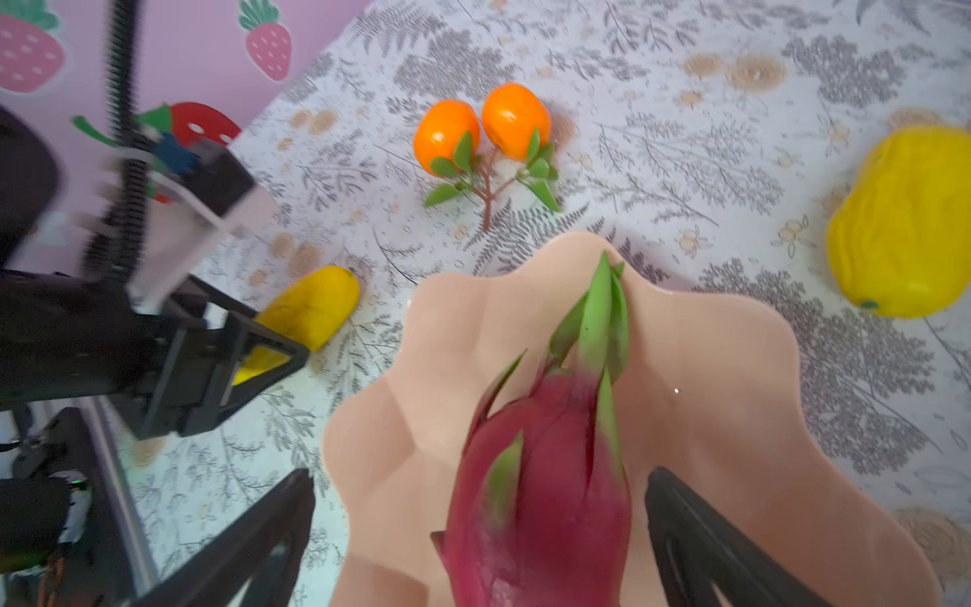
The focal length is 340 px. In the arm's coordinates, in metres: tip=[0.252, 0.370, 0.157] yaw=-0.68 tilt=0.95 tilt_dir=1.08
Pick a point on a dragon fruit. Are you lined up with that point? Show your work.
Dragon fruit: at (531, 545)
Where the gripper would land if it went straight down: (508, 483)
Offset right in the picture ~ 0.007 m
Offset up in the picture ~ -0.020 m
Picture right, in the arm's axes = (cos(yaw), sin(yaw)) = (cos(-0.68), sin(-0.68)) = (0.778, -0.629)
Picture up, in the arm's axes = (-sin(yaw), cos(yaw)) = (0.629, 0.778)
Move = offset right * picture right + offset up * picture up = 0.007 * (0.778, -0.629) + (-0.020) * (0.629, 0.778) = (-0.007, -0.020) m
New position = tip + move = (0.252, 0.370) + (-0.007, -0.020) = (0.245, 0.350) m
Distance to move = sqrt((-0.007)**2 + (-0.020)**2) = 0.021 m
Lined up (within 0.02 m)? 0.021 >= 0.02, so no
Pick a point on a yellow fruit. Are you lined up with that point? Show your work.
Yellow fruit: at (311, 308)
Where the gripper would land if it went straight down: (508, 483)
Offset right in the picture ~ -0.161 m
Offset up in the picture ~ 0.114 m
Picture right, in the arm's axes = (cos(yaw), sin(yaw)) = (cos(-0.68), sin(-0.68)) = (0.778, -0.629)
Picture up, in the arm's axes = (-sin(yaw), cos(yaw)) = (0.629, 0.778)
Move = offset right * picture right + offset up * picture up = -0.161 * (0.778, -0.629) + 0.114 * (0.629, 0.778) = (-0.054, 0.190) m
New position = tip + move = (0.252, 0.370) + (-0.054, 0.190) = (0.198, 0.560) m
Distance to move = sqrt((-0.054)**2 + 0.190**2) = 0.198 m
Lined up (within 0.02 m)? 0.198 >= 0.02, so no
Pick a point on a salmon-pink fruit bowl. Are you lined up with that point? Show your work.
Salmon-pink fruit bowl: at (706, 390)
Where the gripper would land if it went straight down: (508, 483)
Offset right in the picture ~ 0.099 m
Offset up in the picture ~ 0.039 m
Picture right, in the arm's axes = (cos(yaw), sin(yaw)) = (cos(-0.68), sin(-0.68)) = (0.778, -0.629)
Picture up, in the arm's axes = (-sin(yaw), cos(yaw)) = (0.629, 0.778)
Move = offset right * picture right + offset up * picture up = 0.099 * (0.778, -0.629) + 0.039 * (0.629, 0.778) = (0.102, -0.032) m
New position = tip + move = (0.252, 0.370) + (0.102, -0.032) = (0.354, 0.338) m
Distance to move = sqrt(0.102**2 + (-0.032)**2) = 0.107 m
Lined up (within 0.02 m)? 0.107 >= 0.02, so no
